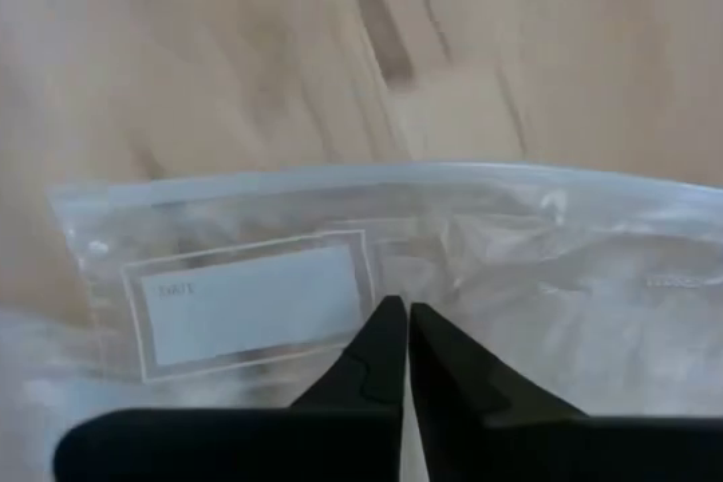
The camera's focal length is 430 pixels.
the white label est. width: 2.5 cm
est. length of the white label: 5.8 cm
